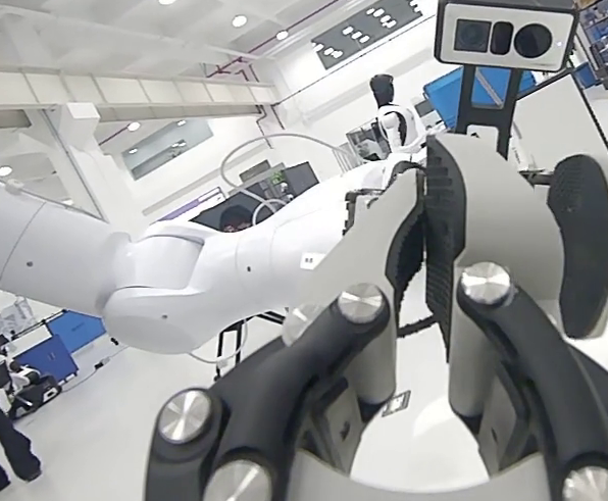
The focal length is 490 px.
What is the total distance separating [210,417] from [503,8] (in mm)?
205

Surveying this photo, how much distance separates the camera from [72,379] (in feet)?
19.291

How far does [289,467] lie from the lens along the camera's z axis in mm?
71

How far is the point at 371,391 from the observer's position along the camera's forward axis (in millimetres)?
92

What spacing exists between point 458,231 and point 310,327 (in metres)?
0.037

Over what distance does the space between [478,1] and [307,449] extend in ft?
0.662

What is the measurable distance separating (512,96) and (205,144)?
6.565 meters

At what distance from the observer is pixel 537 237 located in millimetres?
95

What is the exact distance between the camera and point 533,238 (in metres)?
0.095

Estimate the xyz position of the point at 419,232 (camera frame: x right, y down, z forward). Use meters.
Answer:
(0.028, -0.004, 0.115)

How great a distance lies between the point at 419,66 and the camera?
5876 millimetres

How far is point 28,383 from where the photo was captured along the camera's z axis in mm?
5650

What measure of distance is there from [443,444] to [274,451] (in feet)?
1.591

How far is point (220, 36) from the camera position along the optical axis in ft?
21.264

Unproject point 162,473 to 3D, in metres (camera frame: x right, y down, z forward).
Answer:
(-0.018, 0.030, 0.075)

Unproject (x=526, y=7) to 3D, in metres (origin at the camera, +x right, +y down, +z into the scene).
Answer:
(0.100, -0.108, 0.192)

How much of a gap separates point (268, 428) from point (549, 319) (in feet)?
0.155

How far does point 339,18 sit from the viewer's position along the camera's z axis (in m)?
6.165
